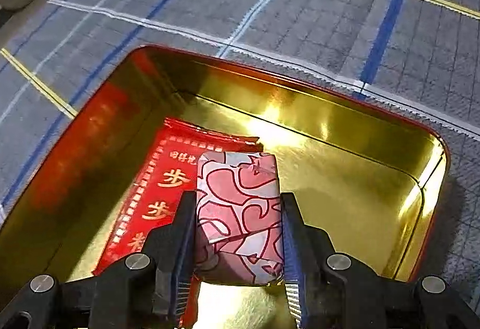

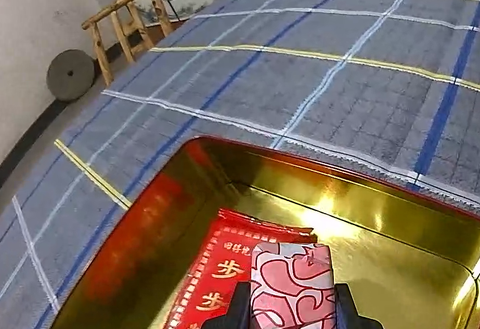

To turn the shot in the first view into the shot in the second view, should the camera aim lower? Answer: no
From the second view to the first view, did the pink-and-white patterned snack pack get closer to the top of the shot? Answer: yes
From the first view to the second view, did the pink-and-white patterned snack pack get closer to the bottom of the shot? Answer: yes
